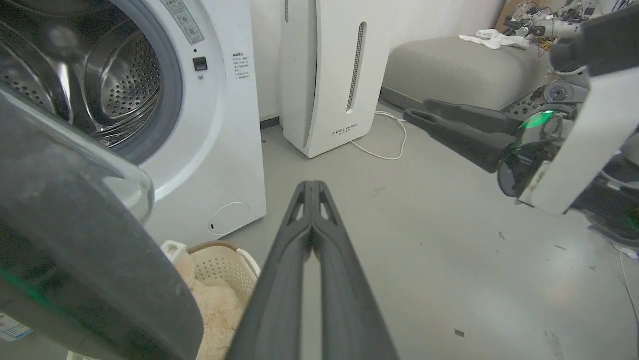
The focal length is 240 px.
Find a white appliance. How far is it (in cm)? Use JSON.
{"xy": [333, 48], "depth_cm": 75.3}
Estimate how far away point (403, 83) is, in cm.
143.3
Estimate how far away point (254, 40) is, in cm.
92.9
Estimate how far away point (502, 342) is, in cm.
54.5
